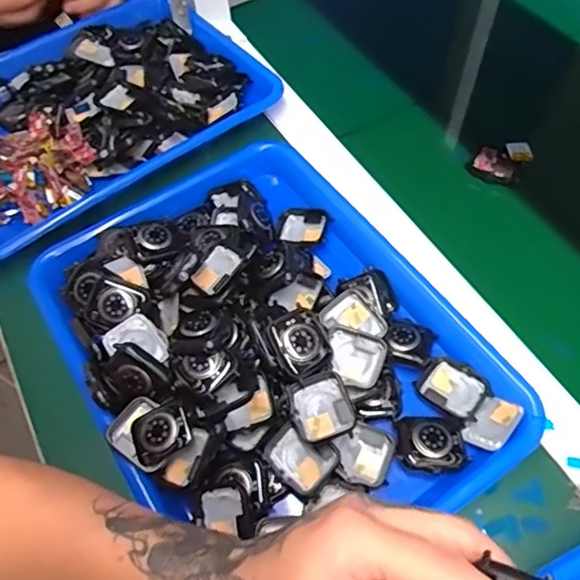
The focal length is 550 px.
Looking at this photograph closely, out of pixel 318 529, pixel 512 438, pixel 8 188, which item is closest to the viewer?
pixel 318 529

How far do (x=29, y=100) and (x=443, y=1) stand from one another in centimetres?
60.6

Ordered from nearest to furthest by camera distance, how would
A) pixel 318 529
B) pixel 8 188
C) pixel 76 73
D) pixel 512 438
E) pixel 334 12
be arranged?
pixel 318 529 < pixel 512 438 < pixel 8 188 < pixel 76 73 < pixel 334 12

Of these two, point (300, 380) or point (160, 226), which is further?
point (160, 226)

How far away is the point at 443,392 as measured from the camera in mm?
386

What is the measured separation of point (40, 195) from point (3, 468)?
25.7cm

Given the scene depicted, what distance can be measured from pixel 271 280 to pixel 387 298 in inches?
3.41

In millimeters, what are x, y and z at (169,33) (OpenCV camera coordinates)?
(-125, -266, 570)

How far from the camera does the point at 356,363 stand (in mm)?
376

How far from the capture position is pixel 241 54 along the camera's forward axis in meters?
0.58

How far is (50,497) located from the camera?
12.27 inches

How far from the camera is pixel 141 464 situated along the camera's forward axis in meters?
0.34

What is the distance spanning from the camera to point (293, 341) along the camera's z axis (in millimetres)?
361

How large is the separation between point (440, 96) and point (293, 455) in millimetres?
779

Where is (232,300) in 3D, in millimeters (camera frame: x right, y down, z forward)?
(-42, 8, 399)

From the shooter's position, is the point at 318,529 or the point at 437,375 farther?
the point at 437,375

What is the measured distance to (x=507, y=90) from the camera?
1371 millimetres

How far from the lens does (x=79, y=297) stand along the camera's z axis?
401 mm

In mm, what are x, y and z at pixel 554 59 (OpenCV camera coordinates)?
(635, -553, 1315)

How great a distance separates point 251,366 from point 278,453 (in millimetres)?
60

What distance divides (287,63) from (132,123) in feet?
1.34

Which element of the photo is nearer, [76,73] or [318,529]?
[318,529]

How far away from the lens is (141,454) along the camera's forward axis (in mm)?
343
